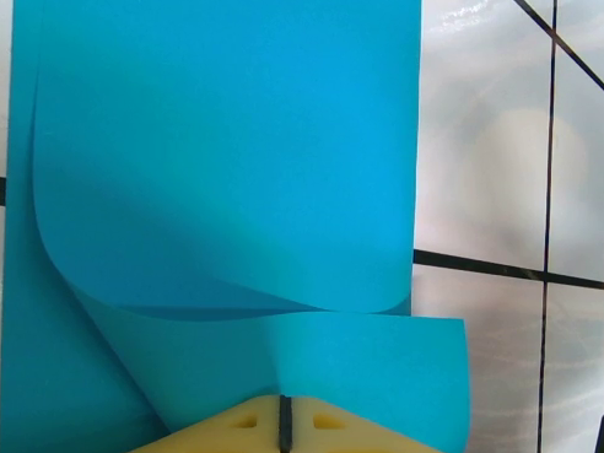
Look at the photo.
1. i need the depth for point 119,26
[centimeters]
Approx. 7.8 centimeters
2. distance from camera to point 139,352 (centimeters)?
Approx. 7.7 centimeters
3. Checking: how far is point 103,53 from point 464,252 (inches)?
Approx. 4.6 inches
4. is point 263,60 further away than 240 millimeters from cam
No
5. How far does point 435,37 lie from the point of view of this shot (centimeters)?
Approx. 14.4 centimeters
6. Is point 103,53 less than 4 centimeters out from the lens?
No
